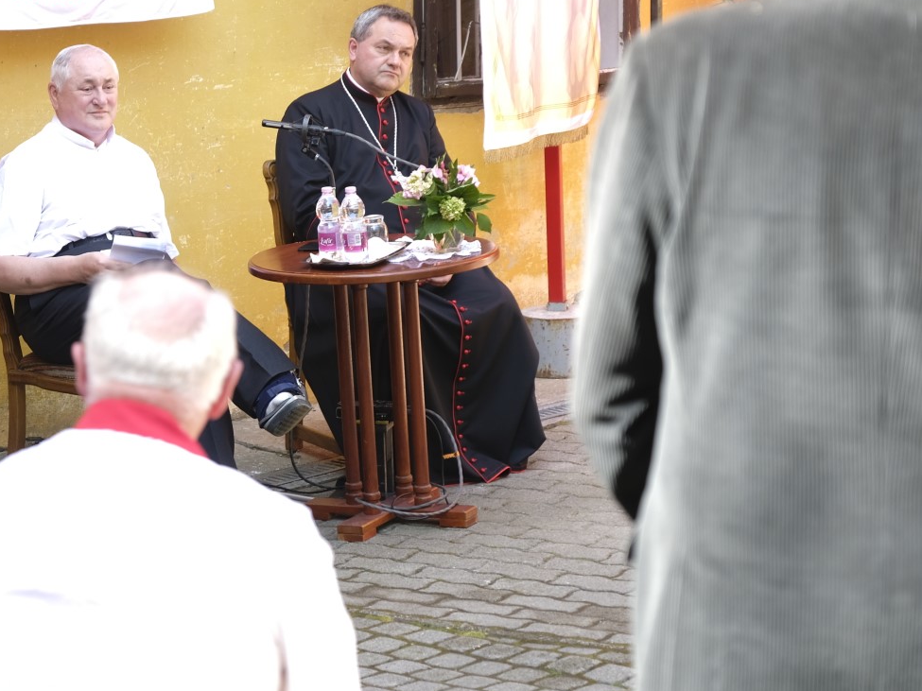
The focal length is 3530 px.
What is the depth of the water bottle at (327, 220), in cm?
971.1
